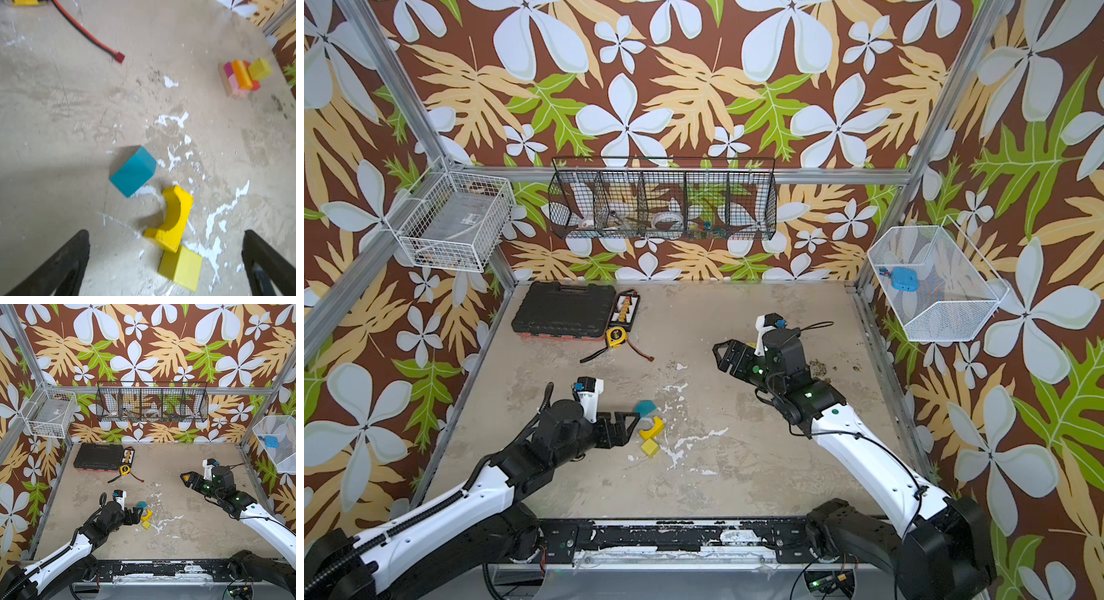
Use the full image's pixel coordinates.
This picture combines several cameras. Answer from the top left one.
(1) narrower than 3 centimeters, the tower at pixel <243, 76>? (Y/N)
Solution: N
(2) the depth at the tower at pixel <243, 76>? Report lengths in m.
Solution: 0.334 meters
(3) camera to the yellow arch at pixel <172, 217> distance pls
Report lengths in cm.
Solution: 18.9 centimeters
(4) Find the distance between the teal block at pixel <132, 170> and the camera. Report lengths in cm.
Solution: 17.8 centimeters
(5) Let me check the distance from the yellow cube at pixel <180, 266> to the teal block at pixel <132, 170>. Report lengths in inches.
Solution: 3.9 inches
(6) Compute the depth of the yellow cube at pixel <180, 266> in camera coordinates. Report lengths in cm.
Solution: 16.0 centimeters
